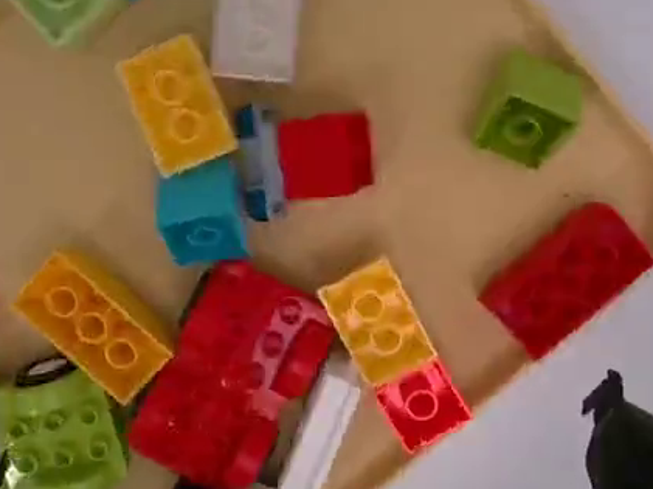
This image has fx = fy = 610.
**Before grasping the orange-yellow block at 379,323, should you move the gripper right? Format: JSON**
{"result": true}

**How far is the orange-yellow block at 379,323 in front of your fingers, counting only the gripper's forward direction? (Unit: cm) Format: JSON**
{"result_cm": 13.6}

